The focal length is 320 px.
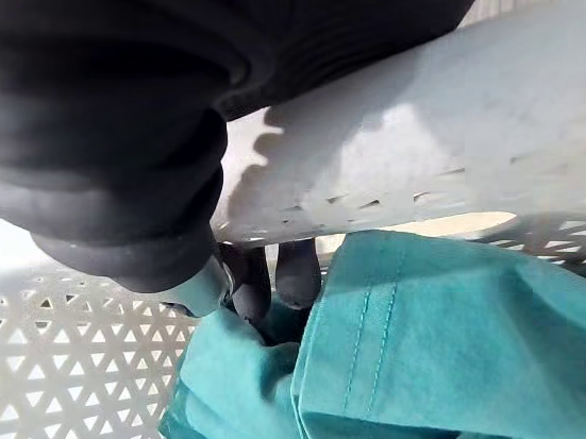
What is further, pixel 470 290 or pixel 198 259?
pixel 470 290

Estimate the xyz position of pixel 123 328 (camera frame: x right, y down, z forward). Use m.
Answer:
(-0.091, 0.059, 0.171)

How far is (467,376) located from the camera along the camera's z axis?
9.1 cm

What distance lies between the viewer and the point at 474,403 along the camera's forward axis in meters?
0.090

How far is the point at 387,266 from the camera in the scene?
0.105m

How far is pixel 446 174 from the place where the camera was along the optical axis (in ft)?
0.232

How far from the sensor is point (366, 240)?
110 millimetres

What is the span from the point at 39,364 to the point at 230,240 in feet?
0.383

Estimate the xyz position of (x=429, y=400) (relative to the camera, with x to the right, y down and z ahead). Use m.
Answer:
(0.039, 0.051, 0.092)

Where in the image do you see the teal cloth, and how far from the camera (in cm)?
[433,336], 9.5 cm

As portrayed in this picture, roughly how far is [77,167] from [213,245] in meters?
0.035

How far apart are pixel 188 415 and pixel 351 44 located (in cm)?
16.9

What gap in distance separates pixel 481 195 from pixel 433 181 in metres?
0.014

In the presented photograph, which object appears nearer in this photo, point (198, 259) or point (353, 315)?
point (198, 259)

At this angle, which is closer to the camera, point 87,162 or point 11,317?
point 87,162

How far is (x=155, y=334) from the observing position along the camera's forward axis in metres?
0.189

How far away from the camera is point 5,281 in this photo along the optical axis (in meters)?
0.124

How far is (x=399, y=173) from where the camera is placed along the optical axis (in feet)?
0.242
